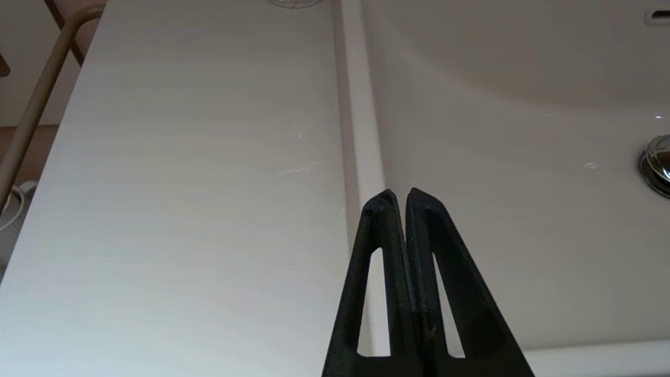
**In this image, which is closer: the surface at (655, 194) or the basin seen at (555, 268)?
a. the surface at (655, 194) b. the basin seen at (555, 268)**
b. the basin seen at (555, 268)

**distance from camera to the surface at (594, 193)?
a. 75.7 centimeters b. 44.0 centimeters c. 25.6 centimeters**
b. 44.0 centimeters

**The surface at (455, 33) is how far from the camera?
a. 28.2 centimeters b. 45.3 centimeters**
b. 45.3 centimeters

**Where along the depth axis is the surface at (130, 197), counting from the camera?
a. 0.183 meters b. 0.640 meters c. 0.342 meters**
c. 0.342 meters

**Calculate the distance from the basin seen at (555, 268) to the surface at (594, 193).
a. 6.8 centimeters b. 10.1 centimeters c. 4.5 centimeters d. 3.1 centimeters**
b. 10.1 centimeters

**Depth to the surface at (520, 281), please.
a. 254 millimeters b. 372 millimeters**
b. 372 millimeters

